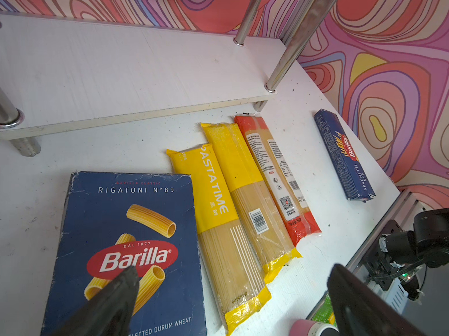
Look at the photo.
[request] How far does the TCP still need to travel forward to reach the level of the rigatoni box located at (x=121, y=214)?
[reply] Approx. 12.0 cm.
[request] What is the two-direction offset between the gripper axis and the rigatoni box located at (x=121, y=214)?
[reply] Left 12.7 cm and down 5.8 cm.
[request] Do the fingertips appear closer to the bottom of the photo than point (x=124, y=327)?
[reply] No.
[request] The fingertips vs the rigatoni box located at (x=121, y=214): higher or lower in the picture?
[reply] Lower.
